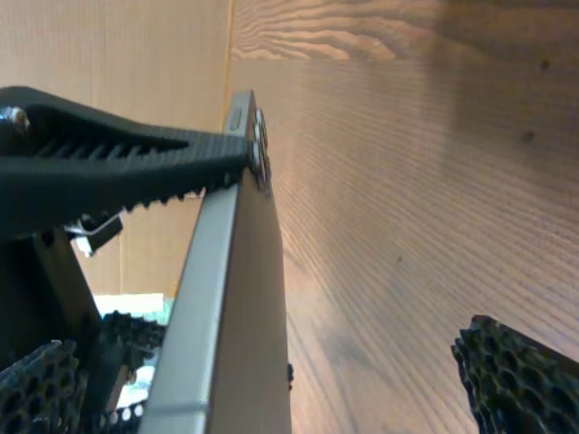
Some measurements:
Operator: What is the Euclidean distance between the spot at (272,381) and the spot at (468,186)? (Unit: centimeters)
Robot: 14.1 centimeters
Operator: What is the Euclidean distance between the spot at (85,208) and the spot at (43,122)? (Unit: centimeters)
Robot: 4.2 centimeters
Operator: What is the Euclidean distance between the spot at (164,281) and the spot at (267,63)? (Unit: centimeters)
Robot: 50.8 centimeters
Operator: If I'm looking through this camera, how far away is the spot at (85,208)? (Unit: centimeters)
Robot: 8.5 centimeters
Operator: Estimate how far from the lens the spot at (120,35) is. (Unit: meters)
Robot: 0.648 meters
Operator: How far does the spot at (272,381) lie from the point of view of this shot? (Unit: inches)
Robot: 3.9 inches
